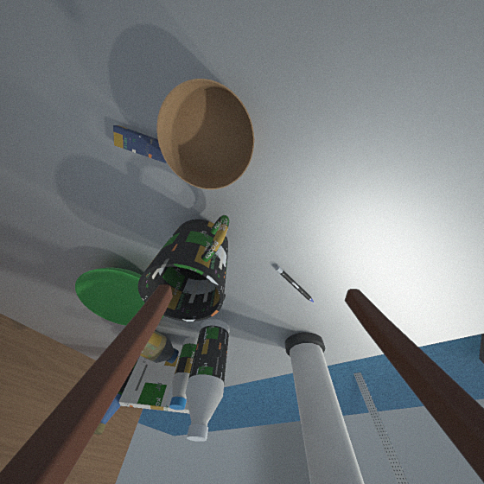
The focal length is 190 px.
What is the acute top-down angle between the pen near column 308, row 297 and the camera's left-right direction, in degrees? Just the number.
47

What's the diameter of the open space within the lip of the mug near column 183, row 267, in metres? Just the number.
0.089

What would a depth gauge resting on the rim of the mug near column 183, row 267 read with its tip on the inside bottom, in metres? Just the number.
0.104

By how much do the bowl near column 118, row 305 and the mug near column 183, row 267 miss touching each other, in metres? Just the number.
0.063

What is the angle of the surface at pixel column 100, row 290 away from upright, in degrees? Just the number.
58

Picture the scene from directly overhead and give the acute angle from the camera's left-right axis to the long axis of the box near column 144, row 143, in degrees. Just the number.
19

